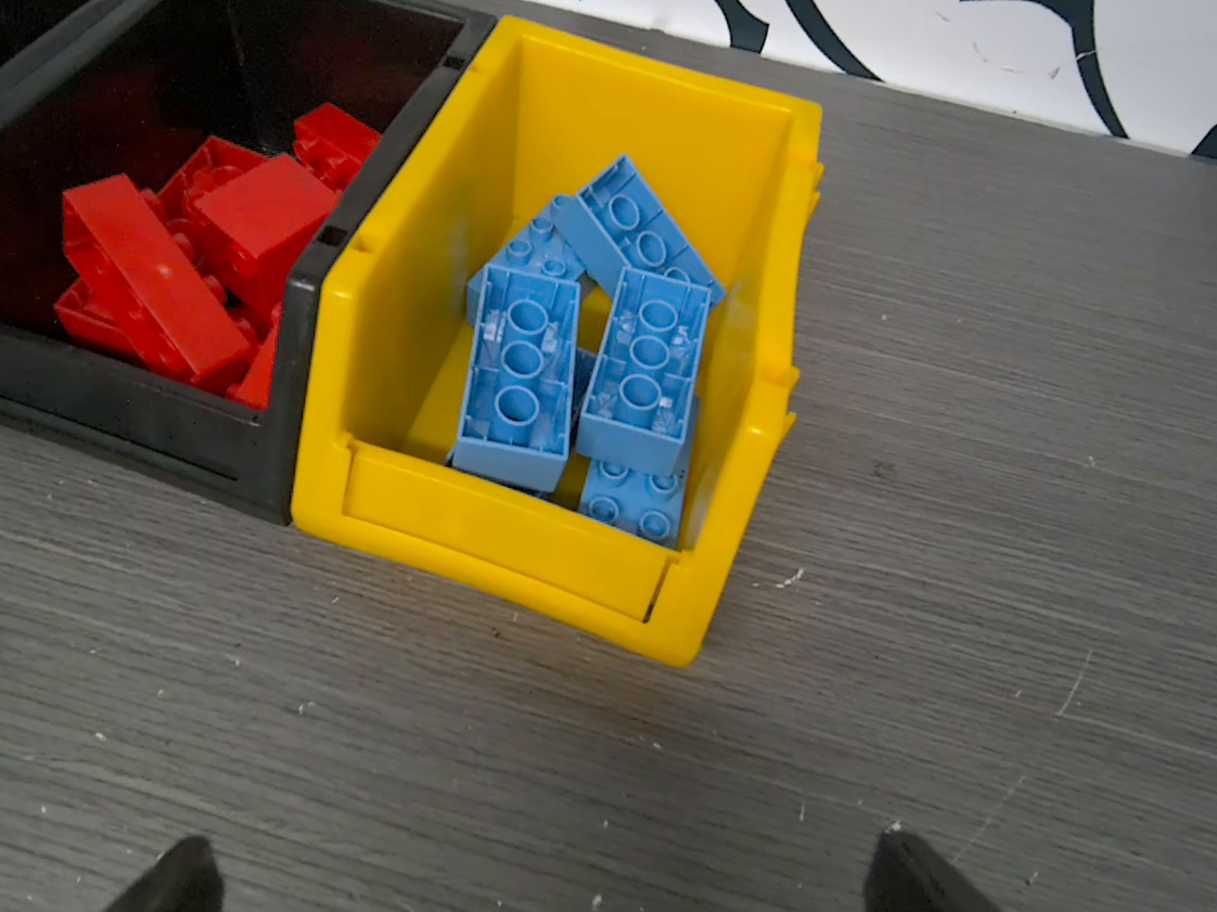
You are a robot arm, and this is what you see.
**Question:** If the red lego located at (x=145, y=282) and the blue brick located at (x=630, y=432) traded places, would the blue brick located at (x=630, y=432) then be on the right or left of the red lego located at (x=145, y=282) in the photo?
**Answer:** left

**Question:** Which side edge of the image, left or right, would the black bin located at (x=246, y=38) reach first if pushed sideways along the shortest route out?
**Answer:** left

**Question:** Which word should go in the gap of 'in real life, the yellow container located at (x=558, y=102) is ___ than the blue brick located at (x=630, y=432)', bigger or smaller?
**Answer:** bigger

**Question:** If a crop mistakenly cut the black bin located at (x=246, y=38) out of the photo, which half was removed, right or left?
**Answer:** left

